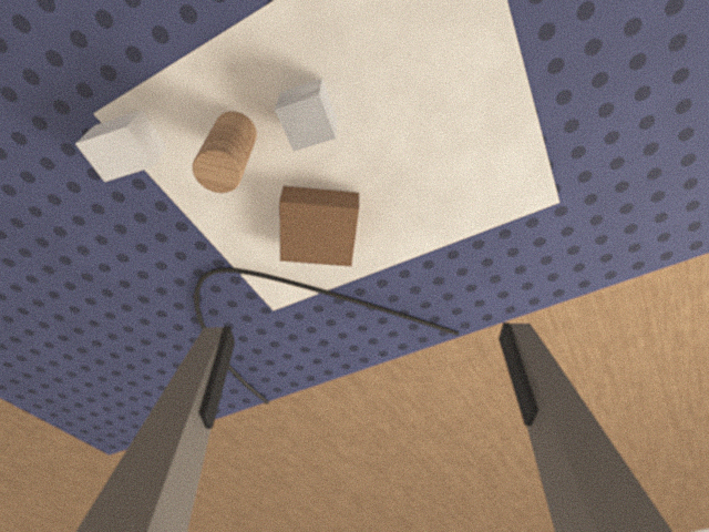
What's the remaining forward stroke to the cube seen at (307, 114)? Answer in centimeters.
Roughly 23.9 centimeters ahead of the tips.
If you want to line up with the spot at pixel (61, 50), is it a left or a right move?
Confirmed: left.
Please estimate the fingertips' distance from the box seen at (318, 225). Answer in centimeters.
Approximately 28.5 centimeters.
